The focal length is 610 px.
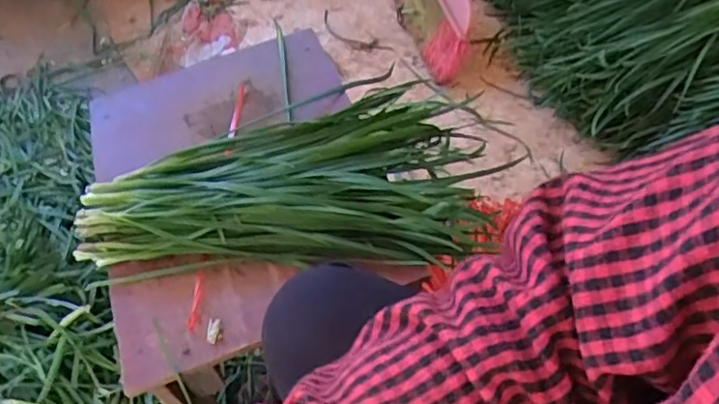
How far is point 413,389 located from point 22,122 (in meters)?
1.21

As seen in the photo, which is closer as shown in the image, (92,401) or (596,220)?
(596,220)

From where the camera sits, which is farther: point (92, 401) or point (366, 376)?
point (92, 401)

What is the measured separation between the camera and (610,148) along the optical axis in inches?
39.96

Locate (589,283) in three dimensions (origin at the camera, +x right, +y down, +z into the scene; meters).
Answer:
(0.101, 0.036, 0.270)

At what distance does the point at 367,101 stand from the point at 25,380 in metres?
0.56

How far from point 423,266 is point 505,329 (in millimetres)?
308

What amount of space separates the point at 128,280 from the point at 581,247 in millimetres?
503

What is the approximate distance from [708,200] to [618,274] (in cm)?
5.0

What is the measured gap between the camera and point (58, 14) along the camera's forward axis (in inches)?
57.97

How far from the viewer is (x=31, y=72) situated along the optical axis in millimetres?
1353

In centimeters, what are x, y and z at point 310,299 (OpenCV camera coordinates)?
(-3.7, 7.4, 46.7)

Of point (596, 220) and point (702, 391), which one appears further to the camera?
point (596, 220)

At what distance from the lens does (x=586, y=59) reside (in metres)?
1.03

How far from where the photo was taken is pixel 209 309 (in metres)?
0.60

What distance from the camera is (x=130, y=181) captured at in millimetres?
674

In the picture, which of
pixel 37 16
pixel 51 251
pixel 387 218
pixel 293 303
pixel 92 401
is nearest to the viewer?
pixel 293 303

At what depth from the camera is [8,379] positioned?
0.78 meters

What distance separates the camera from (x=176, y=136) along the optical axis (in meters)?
0.77

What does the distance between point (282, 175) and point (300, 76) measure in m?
0.20

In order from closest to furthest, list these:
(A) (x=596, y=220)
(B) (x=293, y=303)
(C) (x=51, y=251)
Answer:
1. (A) (x=596, y=220)
2. (B) (x=293, y=303)
3. (C) (x=51, y=251)

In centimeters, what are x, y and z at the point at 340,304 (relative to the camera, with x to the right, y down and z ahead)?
(-1.4, 7.8, 46.0)

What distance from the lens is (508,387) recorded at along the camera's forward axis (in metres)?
0.29
